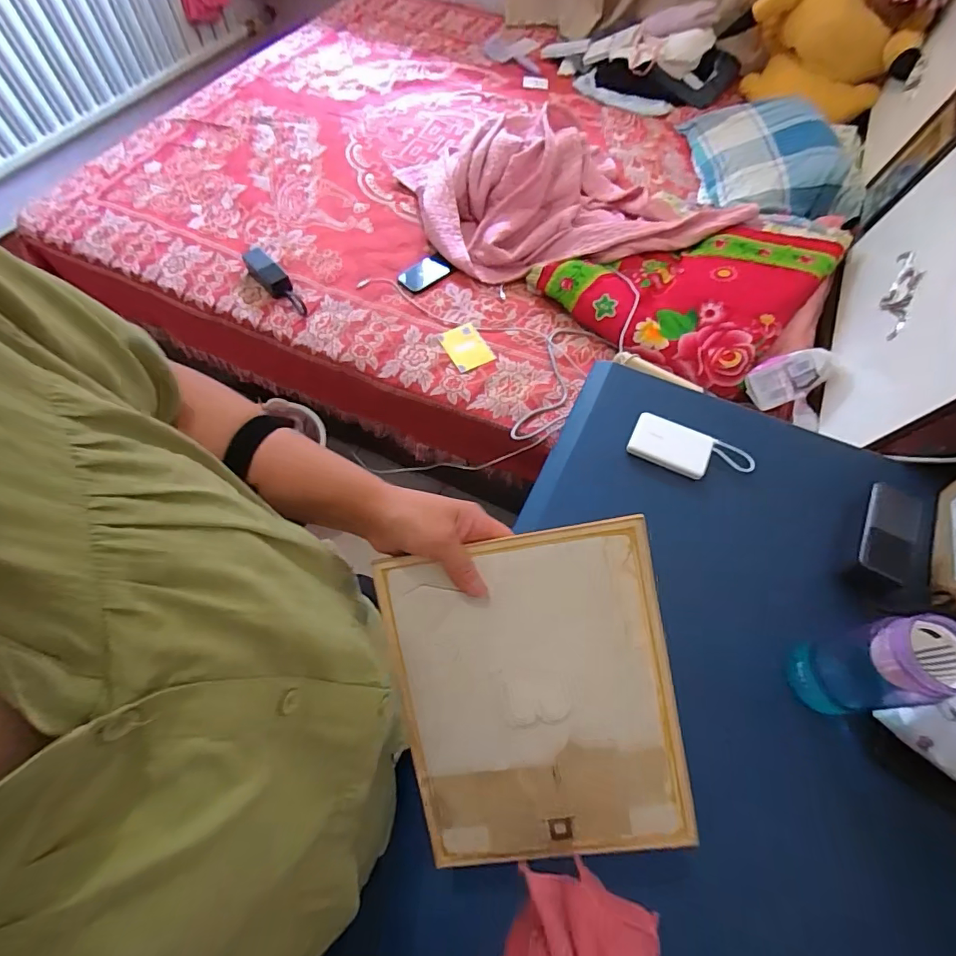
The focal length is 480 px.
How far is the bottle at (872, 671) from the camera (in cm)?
46.4
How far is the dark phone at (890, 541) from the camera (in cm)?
57.1
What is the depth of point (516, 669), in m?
0.371
